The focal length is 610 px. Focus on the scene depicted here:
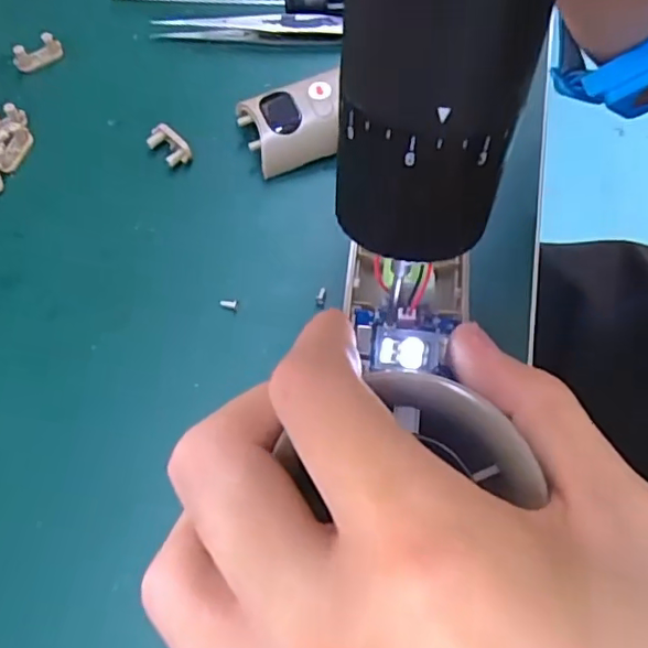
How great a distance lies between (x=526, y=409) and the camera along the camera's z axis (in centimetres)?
13.5

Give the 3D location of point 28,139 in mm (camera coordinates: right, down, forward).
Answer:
(-112, -70, 232)

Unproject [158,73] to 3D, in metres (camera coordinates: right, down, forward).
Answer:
(-0.068, -0.103, 0.252)

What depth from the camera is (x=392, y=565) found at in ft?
0.29

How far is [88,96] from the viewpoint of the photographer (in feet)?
0.81

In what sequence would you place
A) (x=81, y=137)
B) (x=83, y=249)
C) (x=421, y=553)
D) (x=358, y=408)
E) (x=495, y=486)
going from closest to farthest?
(x=421, y=553)
(x=358, y=408)
(x=495, y=486)
(x=83, y=249)
(x=81, y=137)

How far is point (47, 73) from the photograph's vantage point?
0.25 meters

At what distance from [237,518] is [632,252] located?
34.2 centimetres

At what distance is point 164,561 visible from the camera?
0.12 meters

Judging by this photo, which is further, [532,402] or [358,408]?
[532,402]

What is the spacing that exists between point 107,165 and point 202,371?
0.10 meters

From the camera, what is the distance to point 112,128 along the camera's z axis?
0.24 metres

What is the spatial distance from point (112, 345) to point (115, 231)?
0.05 m

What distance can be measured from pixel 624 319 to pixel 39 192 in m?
0.29

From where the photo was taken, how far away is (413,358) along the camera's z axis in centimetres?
15.3

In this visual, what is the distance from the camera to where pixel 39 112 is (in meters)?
0.24

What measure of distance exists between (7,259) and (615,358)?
0.30 meters

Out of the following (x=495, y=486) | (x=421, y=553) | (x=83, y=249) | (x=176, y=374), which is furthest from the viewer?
(x=83, y=249)

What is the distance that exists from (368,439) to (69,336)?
13.1 centimetres

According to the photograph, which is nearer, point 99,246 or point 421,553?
point 421,553

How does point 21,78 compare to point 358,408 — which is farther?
point 21,78

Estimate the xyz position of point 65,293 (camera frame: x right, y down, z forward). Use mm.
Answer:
(-87, -10, 207)

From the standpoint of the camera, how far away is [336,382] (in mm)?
112
